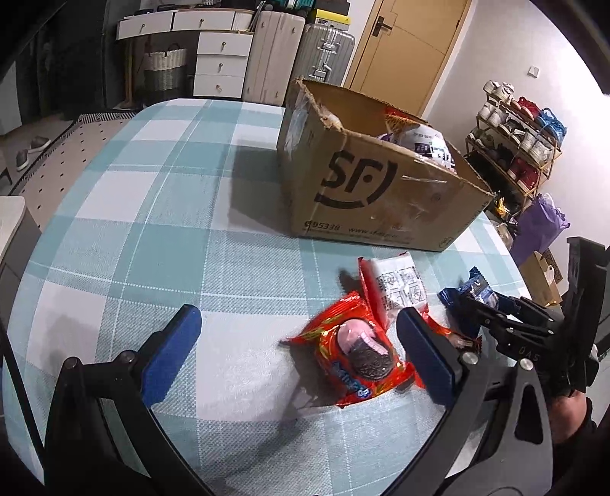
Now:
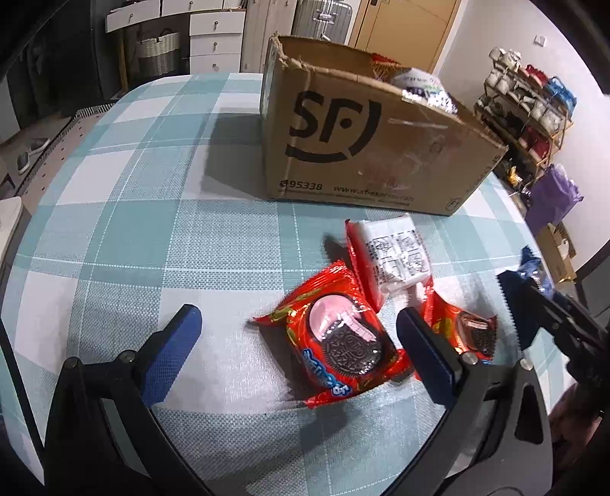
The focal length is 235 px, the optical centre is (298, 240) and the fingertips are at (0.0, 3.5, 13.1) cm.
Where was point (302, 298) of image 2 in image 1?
[329, 321]
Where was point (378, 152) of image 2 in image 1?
[389, 201]
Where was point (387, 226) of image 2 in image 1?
[393, 263]
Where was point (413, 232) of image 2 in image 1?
[413, 268]
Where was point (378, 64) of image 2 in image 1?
[391, 117]
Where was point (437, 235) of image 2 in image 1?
[431, 269]
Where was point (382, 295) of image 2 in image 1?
[388, 320]
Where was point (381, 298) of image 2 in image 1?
[387, 322]
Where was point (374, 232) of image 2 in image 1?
[383, 268]
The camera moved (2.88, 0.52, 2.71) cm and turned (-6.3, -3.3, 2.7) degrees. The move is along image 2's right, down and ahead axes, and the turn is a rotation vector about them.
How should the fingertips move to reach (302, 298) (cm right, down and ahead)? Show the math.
Same point in image 1: (329, 321)
Lens distortion: small
With the camera's turn undone = (329, 321) rotated by (6.3, 3.3, -2.7) degrees = (345, 292)
Disparity in x = 345 - 302 = 43 px
Pixels from centre = 345 - 298 = 47 px
Depth = (focal length * move right - pixels from centre * move ahead) / disparity = (235 * 2.88 - 47 * 2.71) / 43 = (676.8 - 127.37) / 43 = 549.43 / 43 = 12.8 cm
Right of the camera = (x - centre x) * depth / focal length = (302 - 298) * 12.8 / 235 = 0.2 cm
Down from the camera = (y - centre y) * depth / focal length = (298 - 240) * 12.8 / 235 = 3.2 cm
From the fingertips = (right, down, depth) - fingertips = (0.2, 3.2, 12.8) - (0.0, 3.5, 13.1) = (0.2, -0.3, -0.3) cm
Between the fingers? yes
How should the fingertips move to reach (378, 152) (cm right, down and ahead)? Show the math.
Same point in image 1: (389, 201)
Lens distortion: small
With the camera's turn undone = (389, 201) rotated by (6.3, 3.3, -2.7) degrees = (405, 168)
Disparity in x = 405 - 378 = 27 px
Pixels from centre = 405 - 298 = 107 px
Depth = (focal length * move right - pixels from centre * move ahead) / disparity = (235 * 2.88 - 107 * 2.71) / 27 = (676.8 - 289.97) / 27 = 386.83 / 27 = 14.3 cm
Right of the camera ≈ 5.3 cm
Down from the camera ≈ -5.9 cm
From the fingertips = (right, down, depth) - fingertips = (5.3, -5.9, 14.3) - (0.0, 3.5, 13.1) = (5.3, -9.4, 1.2) cm
Between the fingers? no
